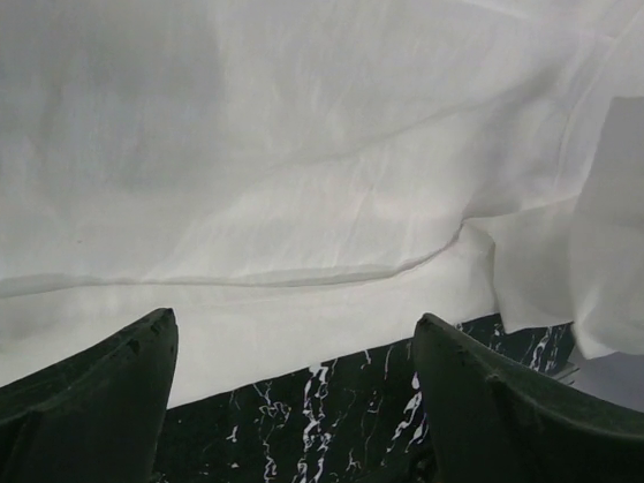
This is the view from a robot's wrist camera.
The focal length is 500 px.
[request] closest to cam between the spot at pixel (x=31, y=438) and the spot at pixel (x=148, y=336)? Answer in a sentence.
[reply] The spot at pixel (x=31, y=438) is nearer the lens.
[request] Depth to the spot at pixel (x=431, y=329), please. Tell me briefly.
[reply] 12.8 centimeters.
[request] What's the camera-distance offset of the spot at pixel (x=480, y=279) beyond the spot at pixel (x=417, y=175)? Tell me briefly.
[reply] Close to 11.2 centimeters.
[request] Tell me how far into the scene the spot at pixel (x=466, y=420) sits, measured from the camera. Answer in a sentence.
[reply] It's 10.0 centimeters away.
[request] Work out how far the spot at pixel (x=148, y=336) is from the spot at pixel (x=480, y=279). Tell me briefly.
[reply] Around 40.5 centimeters.
